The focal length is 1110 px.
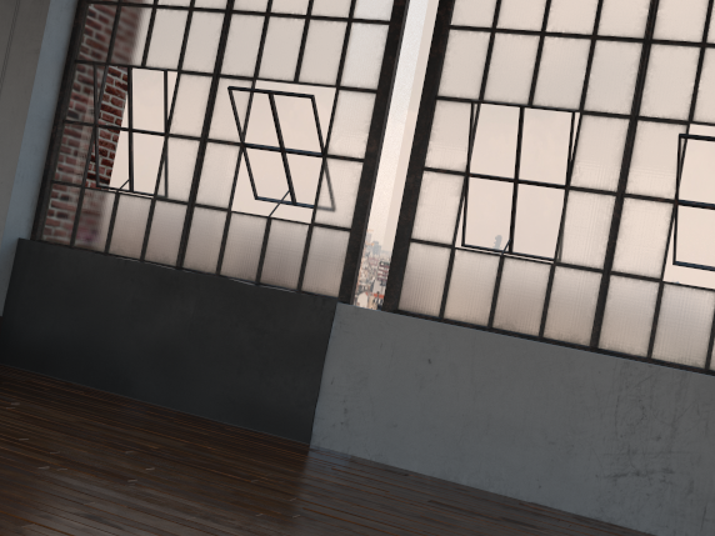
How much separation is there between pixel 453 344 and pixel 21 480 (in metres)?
2.95

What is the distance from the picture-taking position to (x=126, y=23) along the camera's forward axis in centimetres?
783

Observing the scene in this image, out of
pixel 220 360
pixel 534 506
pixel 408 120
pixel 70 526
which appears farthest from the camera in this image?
pixel 408 120

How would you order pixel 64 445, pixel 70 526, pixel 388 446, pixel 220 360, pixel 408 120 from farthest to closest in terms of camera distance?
1. pixel 408 120
2. pixel 220 360
3. pixel 388 446
4. pixel 64 445
5. pixel 70 526

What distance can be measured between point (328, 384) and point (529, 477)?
1333 mm

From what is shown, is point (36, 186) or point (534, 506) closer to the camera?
point (534, 506)

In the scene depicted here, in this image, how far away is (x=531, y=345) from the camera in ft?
21.0

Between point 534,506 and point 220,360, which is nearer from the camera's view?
point 534,506

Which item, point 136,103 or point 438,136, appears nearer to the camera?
point 438,136

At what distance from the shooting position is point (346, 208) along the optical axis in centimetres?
705

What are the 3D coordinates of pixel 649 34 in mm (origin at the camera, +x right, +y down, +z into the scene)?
(1667, -1339, 6407)

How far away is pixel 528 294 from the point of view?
21.5 feet

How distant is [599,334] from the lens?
638cm

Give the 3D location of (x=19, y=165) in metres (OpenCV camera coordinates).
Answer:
(-2.39, -0.72, 7.71)

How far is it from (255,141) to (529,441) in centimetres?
263

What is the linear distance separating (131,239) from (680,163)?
3.68 metres

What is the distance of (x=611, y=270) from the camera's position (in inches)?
252

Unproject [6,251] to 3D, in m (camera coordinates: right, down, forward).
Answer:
(-2.49, -0.11, 7.74)

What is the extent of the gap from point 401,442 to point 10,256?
10.4 feet

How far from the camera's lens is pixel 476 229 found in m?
6.84

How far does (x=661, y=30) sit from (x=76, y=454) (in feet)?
13.1

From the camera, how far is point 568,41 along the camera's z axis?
661 cm

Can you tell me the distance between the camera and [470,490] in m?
6.32
